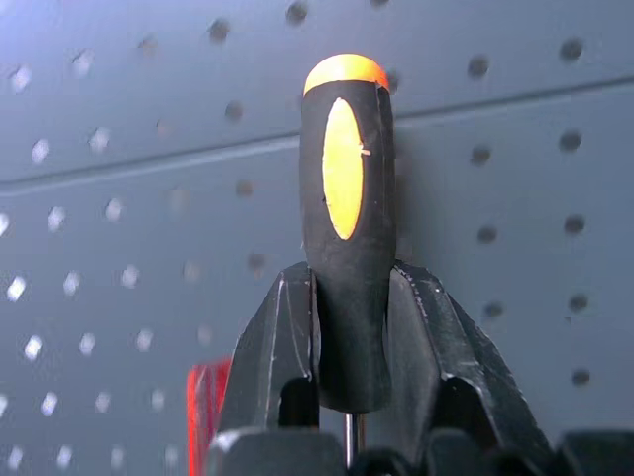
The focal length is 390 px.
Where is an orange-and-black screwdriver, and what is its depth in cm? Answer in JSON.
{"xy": [347, 144], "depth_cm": 8.8}
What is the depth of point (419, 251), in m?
0.135
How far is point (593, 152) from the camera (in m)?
0.125
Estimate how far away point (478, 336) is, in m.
0.070
